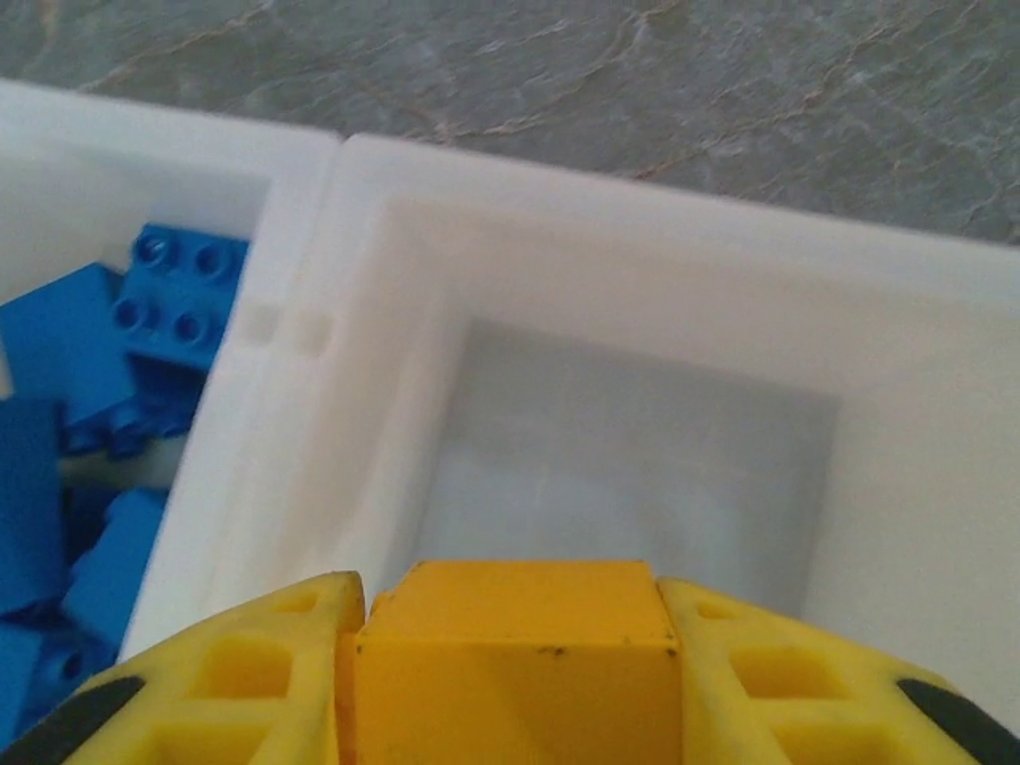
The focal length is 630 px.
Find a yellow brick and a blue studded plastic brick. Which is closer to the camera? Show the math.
Yellow brick: at (490, 662), depth ≈ 6.9 cm
Blue studded plastic brick: at (34, 572), depth ≈ 14.2 cm
Comparison: 6.9 < 14.2
Closer: yellow brick
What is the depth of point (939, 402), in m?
0.11
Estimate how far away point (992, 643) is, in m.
0.09
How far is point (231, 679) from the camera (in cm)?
6.6
